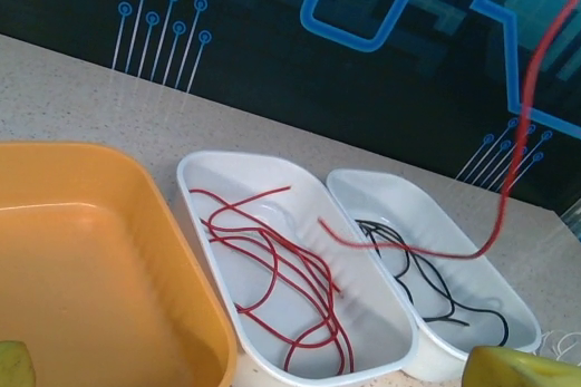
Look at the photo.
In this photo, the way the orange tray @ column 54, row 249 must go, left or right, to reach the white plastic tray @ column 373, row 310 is right.
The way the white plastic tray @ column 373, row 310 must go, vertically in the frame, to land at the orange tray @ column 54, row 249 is up.
